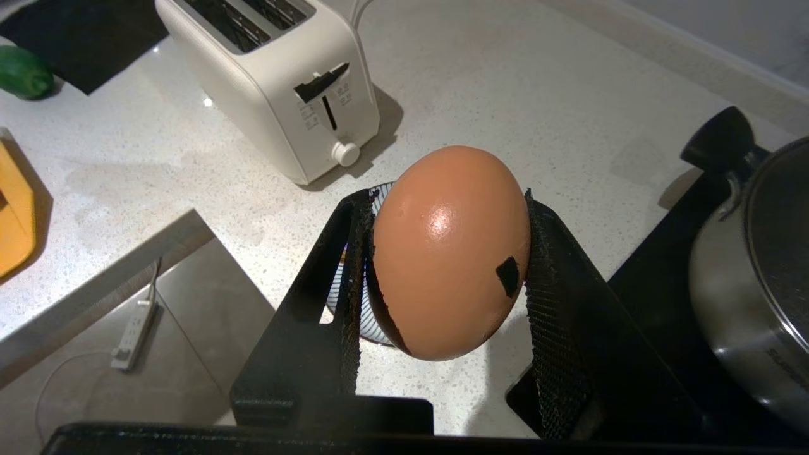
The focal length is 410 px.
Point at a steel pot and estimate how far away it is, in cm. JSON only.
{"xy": [748, 269], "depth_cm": 29.8}
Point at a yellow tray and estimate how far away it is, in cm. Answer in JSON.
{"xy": [18, 231], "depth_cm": 47.9}
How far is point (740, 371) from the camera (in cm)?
33.6
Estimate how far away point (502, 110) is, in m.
0.533
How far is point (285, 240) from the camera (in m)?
0.461
